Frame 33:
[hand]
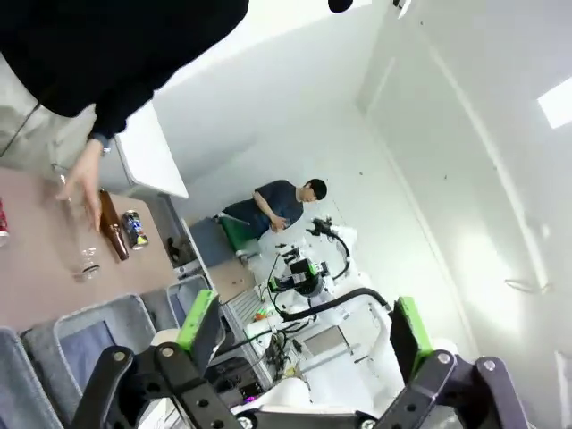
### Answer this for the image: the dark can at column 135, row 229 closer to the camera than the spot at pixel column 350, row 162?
yes

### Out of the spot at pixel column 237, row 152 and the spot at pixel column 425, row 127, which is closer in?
spot at pixel column 425, row 127

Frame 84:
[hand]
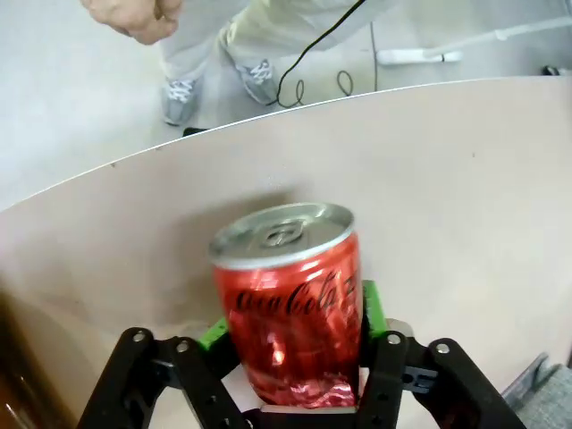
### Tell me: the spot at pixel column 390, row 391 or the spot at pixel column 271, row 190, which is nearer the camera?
spot at pixel column 390, row 391

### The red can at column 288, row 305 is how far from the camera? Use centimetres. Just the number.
9

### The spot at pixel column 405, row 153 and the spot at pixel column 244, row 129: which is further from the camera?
spot at pixel column 405, row 153

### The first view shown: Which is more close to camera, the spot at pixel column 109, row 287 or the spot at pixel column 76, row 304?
spot at pixel column 76, row 304

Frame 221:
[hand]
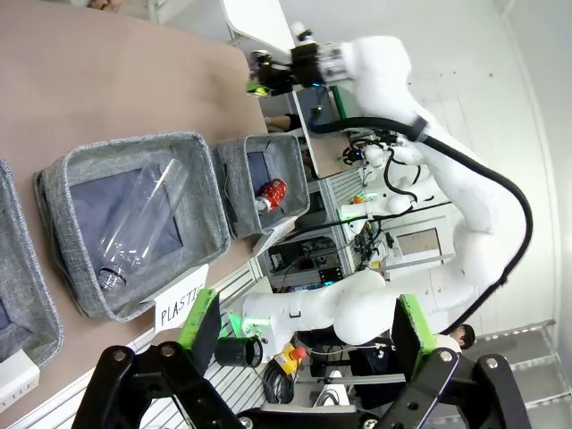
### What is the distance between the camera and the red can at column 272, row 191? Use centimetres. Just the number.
74

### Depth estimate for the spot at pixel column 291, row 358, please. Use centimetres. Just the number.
76

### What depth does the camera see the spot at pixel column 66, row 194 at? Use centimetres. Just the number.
30

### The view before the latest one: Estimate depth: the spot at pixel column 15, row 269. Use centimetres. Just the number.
11

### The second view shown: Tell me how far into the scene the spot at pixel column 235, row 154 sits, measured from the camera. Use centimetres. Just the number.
14

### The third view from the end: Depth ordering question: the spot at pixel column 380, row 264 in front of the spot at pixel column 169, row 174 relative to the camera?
no

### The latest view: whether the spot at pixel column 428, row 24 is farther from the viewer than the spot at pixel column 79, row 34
yes

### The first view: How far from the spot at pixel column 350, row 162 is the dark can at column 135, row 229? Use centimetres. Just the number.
272

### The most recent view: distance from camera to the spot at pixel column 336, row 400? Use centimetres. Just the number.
71

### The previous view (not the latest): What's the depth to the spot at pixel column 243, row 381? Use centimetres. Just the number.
16

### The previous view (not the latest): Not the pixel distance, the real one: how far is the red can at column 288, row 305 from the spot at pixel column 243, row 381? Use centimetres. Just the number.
9

